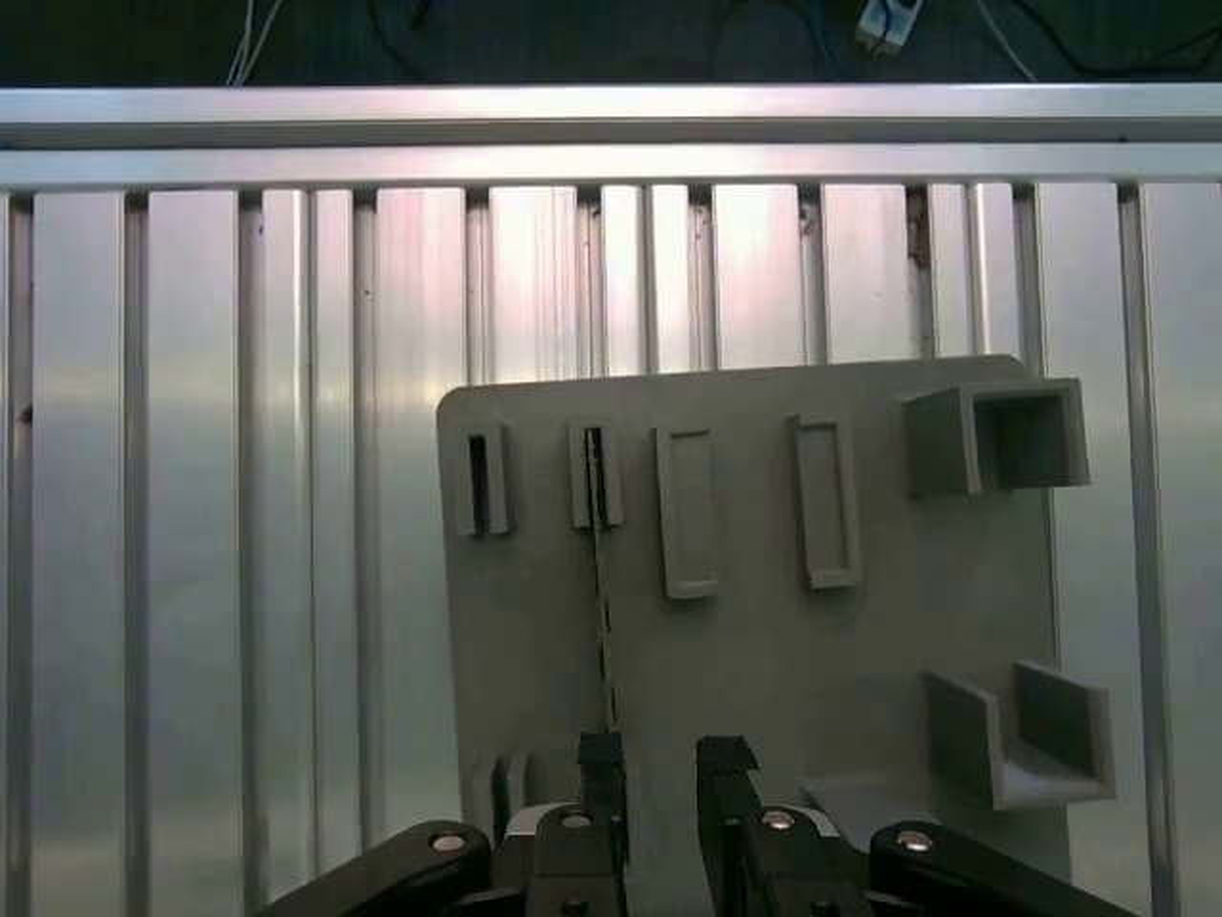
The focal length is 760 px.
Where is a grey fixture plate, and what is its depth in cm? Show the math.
Pixel: (799, 635)
Edge pixels: (454, 658), (1053, 622)
Size in pixels = √((1053 - 454)² + (658 - 622)²) = 600 px
True size ≈ 20.6 cm
Distance from the camera = focal length · true size / size in pixels = 760 · 20.6 / 600 = 26.1 cm
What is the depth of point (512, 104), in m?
0.268
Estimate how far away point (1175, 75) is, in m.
1.156
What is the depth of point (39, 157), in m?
0.261
